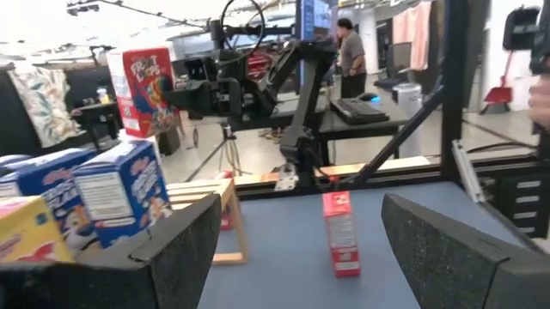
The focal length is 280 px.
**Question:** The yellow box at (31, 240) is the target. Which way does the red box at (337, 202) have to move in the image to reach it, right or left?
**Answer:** Left.

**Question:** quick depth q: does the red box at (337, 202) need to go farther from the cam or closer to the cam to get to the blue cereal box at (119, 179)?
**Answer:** Closer.

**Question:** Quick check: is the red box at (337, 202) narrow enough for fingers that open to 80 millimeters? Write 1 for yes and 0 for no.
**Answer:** 1

